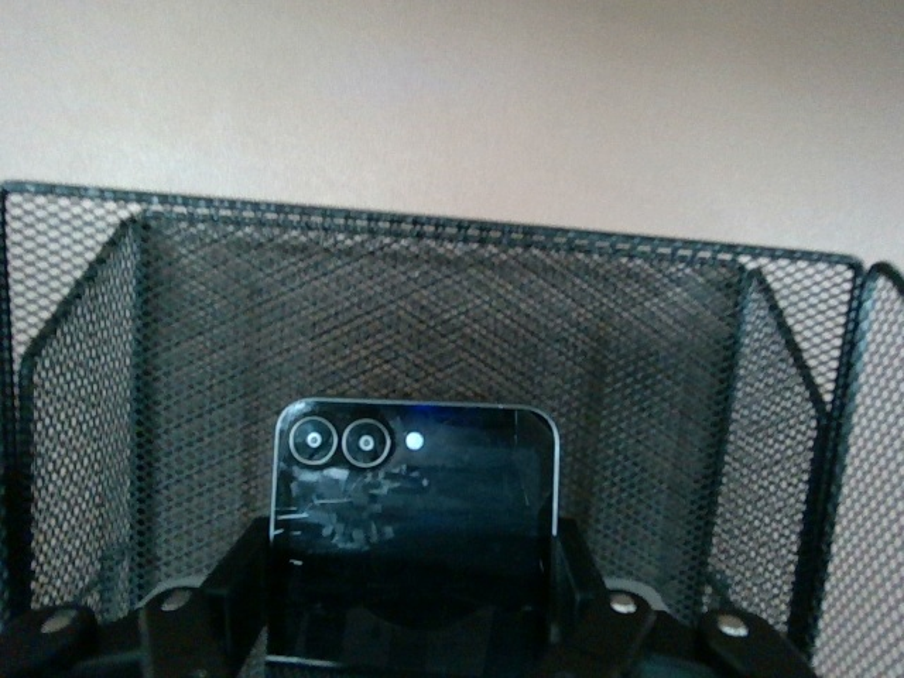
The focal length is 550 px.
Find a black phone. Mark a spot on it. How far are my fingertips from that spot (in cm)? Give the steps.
Where the fingertips would meet: at (419, 540), depth ≈ 16.4 cm
Black phone: at (415, 512), depth ≈ 13.7 cm
Forward = object depth − fingertip depth = 13.7 − 16.4 = -2.7 cm
Right of the fingertips ≈ 0.1 cm
Down from the fingertips ≈ -1.7 cm
Distance = √(forward² + right² + down²) = √((-2.7)² + 0.1² + (-1.7)²) = 3.2 cm
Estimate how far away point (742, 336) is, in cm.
22.6
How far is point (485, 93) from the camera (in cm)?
21.2
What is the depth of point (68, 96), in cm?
20.4
